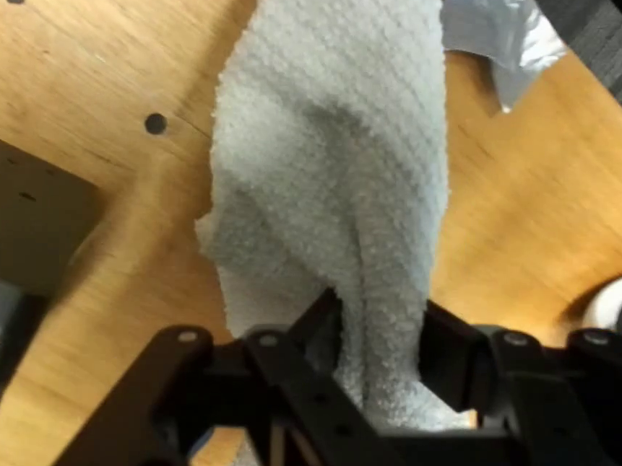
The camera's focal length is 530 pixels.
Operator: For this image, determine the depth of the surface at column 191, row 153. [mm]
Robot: 234 mm
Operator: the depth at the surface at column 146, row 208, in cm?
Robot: 23.4 cm
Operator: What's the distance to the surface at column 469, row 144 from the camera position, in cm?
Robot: 27.7 cm
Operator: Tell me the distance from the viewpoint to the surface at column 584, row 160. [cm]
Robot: 30.2 cm
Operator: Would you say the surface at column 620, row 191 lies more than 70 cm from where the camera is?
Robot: No
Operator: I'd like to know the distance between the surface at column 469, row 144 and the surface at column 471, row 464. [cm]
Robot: 21.1 cm
